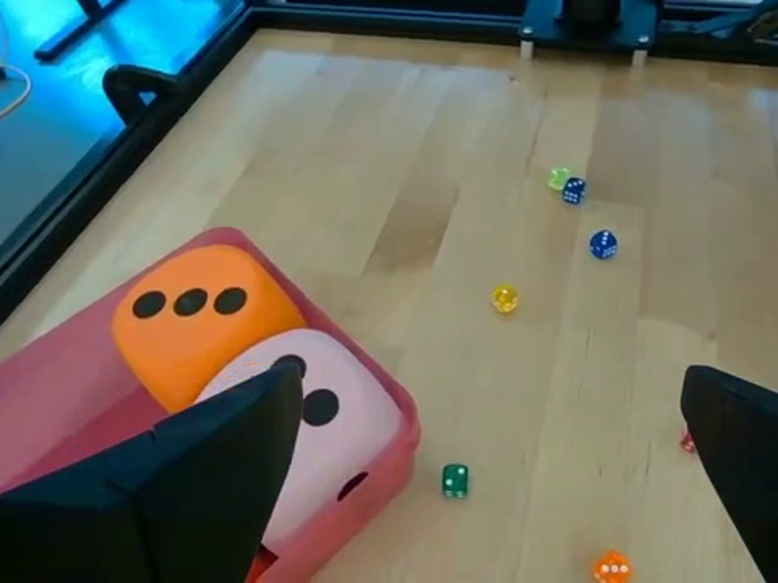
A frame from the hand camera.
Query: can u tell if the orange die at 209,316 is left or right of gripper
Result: left
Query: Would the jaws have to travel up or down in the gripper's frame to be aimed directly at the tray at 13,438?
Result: down
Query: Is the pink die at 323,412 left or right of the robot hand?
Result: left
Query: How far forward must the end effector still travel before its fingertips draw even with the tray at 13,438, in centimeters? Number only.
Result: 16
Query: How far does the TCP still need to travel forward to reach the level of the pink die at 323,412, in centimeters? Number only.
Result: 11
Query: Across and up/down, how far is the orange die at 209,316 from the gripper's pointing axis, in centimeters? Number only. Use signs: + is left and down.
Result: (+13, +5)
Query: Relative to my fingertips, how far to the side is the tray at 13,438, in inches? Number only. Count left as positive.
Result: +10
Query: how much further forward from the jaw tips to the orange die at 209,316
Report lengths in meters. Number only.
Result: 0.16
